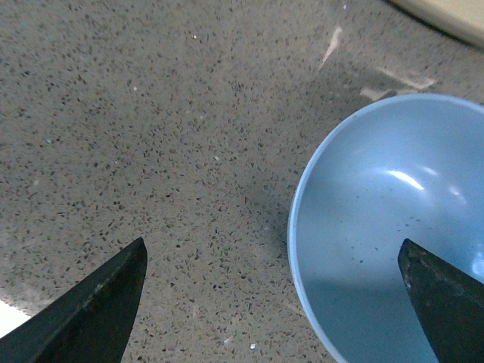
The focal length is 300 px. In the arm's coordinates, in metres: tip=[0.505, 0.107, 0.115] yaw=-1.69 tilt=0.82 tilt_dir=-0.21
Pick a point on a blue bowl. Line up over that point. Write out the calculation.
Blue bowl: pixel (395, 174)
Where the gripper would land: (242, 261)
Offset right in the image ~ 0.092 m
Offset up in the image ~ 0.052 m
Image right, in the arm's axes = (cos(yaw), sin(yaw)) = (cos(-1.69), sin(-1.69)) = (-0.119, -0.993)
Image up, in the arm's axes = (-sin(yaw), cos(yaw)) = (0.993, -0.119)
Move = offset right * image right + offset up * image up = 0.092 * (-0.119, -0.993) + 0.052 * (0.993, -0.119) = (0.041, -0.098) m
Target = tip + move = (0.505, 0.107) + (0.041, -0.098) = (0.546, 0.009) m
Length of the move = sqrt(0.041**2 + (-0.098)**2) = 0.106 m
Already lined up (within 0.02 m)? 0.106 >= 0.02, so no
